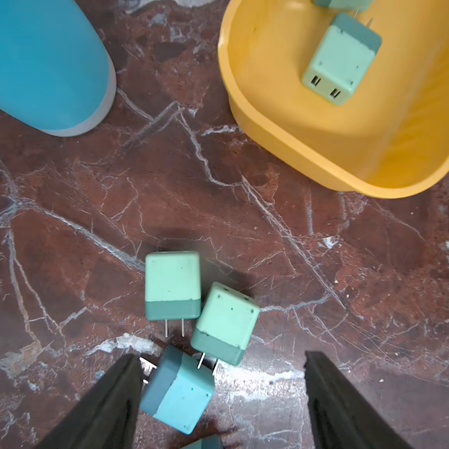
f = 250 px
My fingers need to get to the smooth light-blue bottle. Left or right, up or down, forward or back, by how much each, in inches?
left: 4.0, up: 4.1, forward: 3.6
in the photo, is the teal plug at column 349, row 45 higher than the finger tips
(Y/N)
Y
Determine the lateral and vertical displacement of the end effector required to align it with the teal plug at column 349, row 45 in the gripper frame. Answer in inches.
right: 3.7, up: 4.5
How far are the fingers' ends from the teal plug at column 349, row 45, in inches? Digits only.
8.5
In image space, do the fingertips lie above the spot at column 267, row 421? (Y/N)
Y
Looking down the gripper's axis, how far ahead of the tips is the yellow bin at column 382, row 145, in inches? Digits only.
6.1
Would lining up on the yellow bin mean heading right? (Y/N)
Y
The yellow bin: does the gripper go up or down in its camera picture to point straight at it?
up
